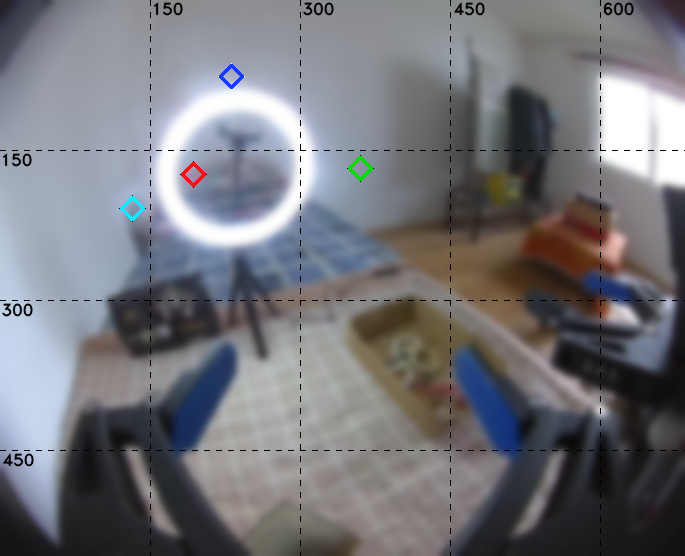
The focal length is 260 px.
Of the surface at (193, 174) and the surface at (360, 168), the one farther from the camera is the surface at (360, 168).
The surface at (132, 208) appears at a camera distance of 90 centimeters.
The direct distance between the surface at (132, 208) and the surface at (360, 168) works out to 146 centimeters.
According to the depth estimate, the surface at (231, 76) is 114 centimeters from the camera.
